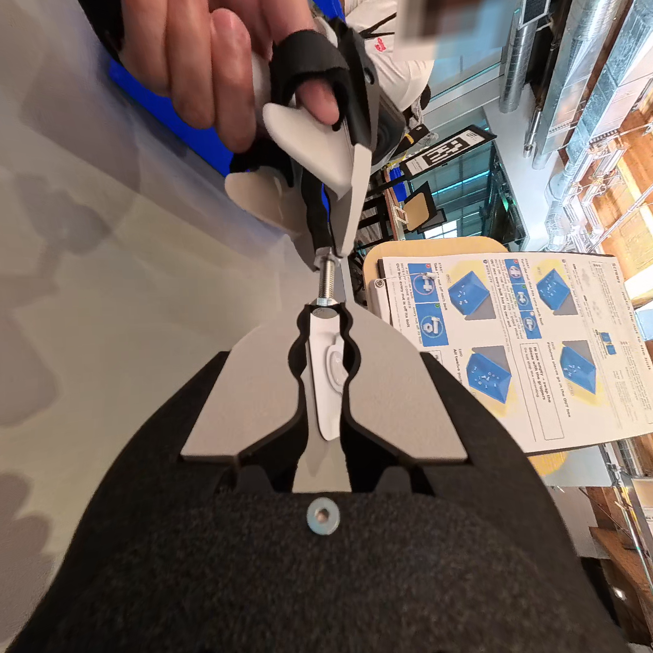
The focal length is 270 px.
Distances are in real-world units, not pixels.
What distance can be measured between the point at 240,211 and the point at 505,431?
0.369 metres

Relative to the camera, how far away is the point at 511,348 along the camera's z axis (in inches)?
15.12

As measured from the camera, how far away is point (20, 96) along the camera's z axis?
171 mm

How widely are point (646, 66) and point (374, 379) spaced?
4368 mm

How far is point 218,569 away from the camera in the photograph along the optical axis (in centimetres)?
4.3

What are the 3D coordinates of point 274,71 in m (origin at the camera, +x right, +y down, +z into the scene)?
(-0.024, -0.117, 0.126)

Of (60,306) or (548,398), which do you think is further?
(548,398)

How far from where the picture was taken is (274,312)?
37.3 centimetres

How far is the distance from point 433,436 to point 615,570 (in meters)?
7.851

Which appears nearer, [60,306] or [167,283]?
[60,306]

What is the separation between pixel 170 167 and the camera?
0.266m

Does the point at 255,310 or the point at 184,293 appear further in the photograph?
the point at 255,310

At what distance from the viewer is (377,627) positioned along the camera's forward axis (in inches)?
1.49

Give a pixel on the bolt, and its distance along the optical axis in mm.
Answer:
(327,282), 143 mm

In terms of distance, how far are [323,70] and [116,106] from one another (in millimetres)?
218

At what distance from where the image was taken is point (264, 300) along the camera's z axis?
357mm

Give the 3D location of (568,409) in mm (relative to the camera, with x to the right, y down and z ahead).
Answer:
(327, 113, 370)

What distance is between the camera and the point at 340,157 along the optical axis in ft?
0.461
